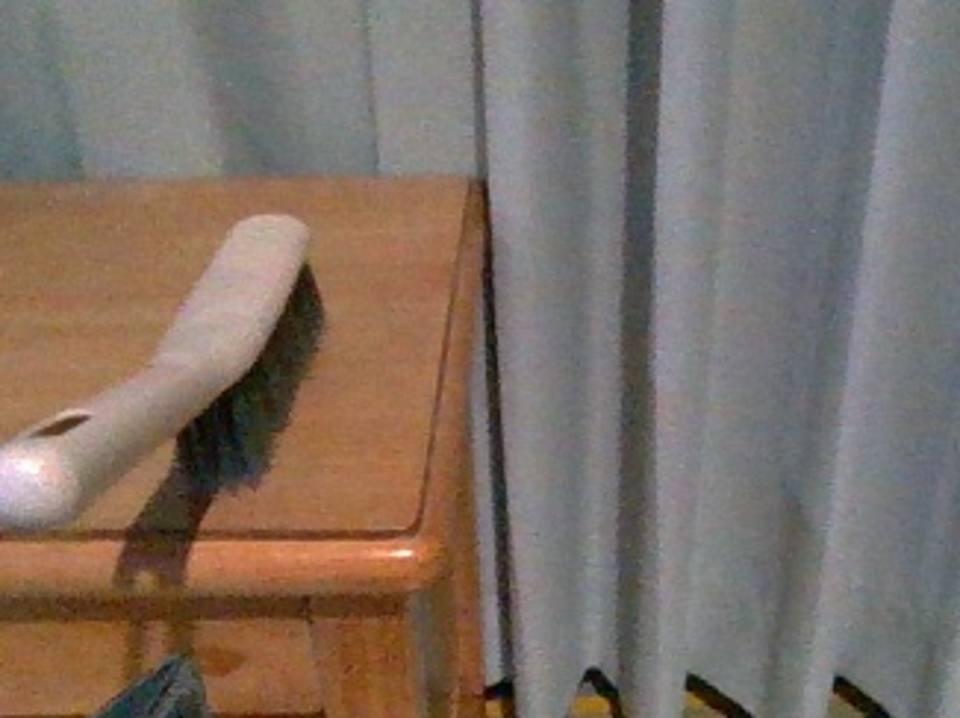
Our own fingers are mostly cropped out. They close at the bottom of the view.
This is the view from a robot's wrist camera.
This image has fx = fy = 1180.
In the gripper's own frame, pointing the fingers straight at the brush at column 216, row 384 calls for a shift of 13.7 cm left and 12.0 cm down.
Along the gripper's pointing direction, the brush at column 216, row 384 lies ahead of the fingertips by 29.2 cm.
